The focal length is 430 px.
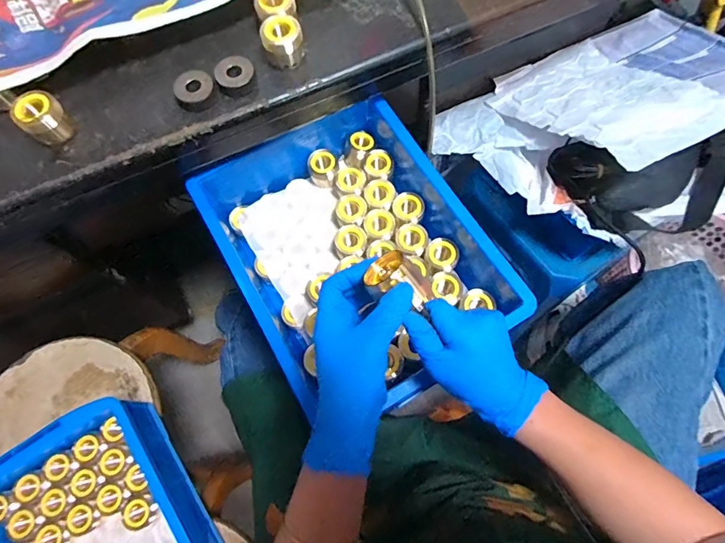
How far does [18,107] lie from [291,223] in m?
0.30

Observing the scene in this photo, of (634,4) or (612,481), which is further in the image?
(634,4)

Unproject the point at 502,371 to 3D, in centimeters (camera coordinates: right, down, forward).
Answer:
(11.5, 8.2, 35.0)

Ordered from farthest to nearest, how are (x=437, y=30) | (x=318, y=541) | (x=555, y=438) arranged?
(x=437, y=30) → (x=555, y=438) → (x=318, y=541)

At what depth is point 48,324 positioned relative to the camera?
81.9cm

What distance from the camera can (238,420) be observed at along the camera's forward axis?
0.60 m

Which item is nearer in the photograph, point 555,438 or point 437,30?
point 555,438

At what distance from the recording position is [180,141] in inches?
17.12

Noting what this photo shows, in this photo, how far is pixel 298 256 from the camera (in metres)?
0.56

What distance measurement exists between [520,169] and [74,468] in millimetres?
755

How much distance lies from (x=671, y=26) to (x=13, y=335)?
1.26m

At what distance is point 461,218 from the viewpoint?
47.5cm

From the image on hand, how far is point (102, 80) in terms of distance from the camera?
1.487 ft

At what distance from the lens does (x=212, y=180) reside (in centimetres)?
53.3

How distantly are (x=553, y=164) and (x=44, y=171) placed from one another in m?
0.63

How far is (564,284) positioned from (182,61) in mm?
636

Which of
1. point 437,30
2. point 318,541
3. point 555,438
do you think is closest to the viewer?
point 318,541

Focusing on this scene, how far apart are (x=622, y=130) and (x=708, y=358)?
0.28 meters

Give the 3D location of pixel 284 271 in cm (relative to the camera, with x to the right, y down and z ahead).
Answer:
(-10.2, 0.0, 55.1)

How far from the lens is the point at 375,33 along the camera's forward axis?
0.47 metres

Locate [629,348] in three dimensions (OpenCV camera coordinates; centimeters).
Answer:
(31.3, 9.1, 50.0)

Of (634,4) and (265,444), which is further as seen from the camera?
(634,4)

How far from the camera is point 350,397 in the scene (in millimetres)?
315
